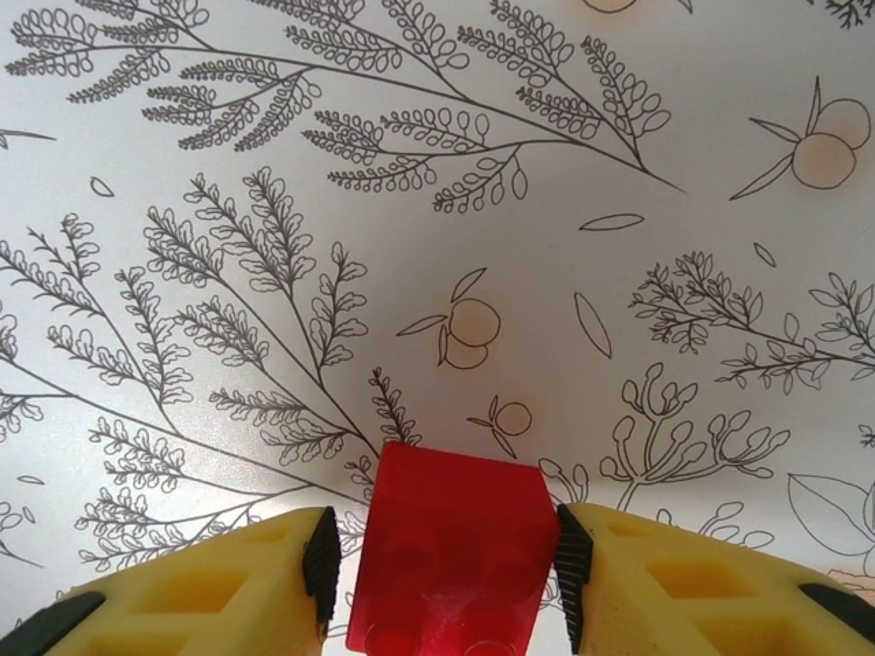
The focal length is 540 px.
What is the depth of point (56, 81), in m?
0.087
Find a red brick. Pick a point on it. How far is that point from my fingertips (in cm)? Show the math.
Where the fingertips would meet: pixel (448, 530), depth ≈ 9.3 cm
Red brick: pixel (451, 545), depth ≈ 8.4 cm
Ahead = object depth − fingertip depth = 8.4 − 9.3 = -0.9 cm
Right of the fingertips ≈ 0.0 cm
Down from the fingertips ≈ -0.1 cm
Total distance = √(ahead² + right² + down²) = √((-0.9)² + 0.0² + (-0.1)²) = 0.9 cm
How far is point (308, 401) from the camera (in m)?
0.101
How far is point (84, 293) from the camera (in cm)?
9.6
